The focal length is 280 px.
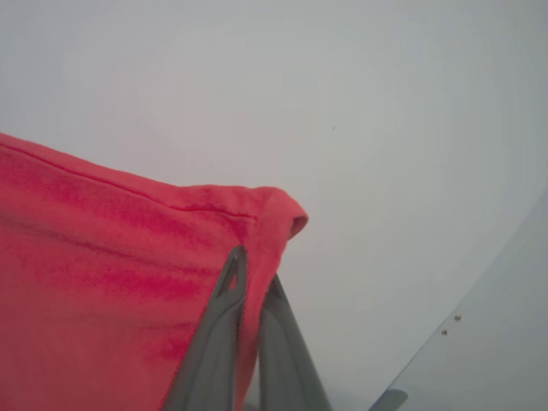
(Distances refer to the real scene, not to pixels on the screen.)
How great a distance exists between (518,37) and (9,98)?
1.909 ft

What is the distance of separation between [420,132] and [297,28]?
0.577 feet

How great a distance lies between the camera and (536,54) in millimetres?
324

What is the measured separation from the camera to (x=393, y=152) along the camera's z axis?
13.28 inches

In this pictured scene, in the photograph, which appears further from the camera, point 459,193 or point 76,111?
point 459,193

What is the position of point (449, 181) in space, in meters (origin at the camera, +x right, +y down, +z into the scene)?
(0.221, -0.031, 0.380)

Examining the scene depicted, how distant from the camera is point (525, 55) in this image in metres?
0.323

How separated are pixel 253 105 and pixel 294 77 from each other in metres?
0.056

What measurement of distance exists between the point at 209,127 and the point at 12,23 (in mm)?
243

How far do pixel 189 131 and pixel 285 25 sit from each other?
0.162 metres

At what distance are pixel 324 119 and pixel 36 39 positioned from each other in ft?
1.064

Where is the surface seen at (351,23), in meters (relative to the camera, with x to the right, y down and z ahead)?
(0.085, -0.199, 0.314)

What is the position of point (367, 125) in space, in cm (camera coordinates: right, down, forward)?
(10.0, -8.7, 31.8)

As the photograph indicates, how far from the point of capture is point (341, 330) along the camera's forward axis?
20.04 inches

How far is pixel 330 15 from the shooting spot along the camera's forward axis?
31.3cm

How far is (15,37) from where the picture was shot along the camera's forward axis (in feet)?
0.894

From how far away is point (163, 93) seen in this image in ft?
0.956

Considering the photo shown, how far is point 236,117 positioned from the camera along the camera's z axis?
299 millimetres

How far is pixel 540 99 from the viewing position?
1.126 feet

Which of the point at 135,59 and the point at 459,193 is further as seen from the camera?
the point at 459,193
